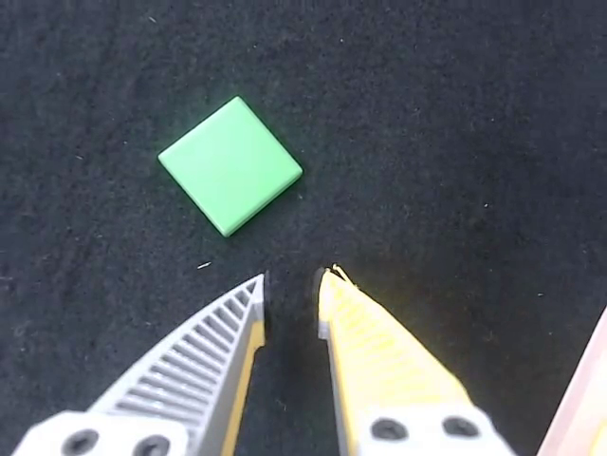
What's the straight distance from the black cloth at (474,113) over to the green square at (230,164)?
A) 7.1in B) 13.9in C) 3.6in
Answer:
C)
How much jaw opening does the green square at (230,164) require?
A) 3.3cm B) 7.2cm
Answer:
A)
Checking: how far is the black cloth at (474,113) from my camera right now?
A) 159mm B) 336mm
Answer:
A)
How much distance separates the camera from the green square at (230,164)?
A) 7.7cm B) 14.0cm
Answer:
B)
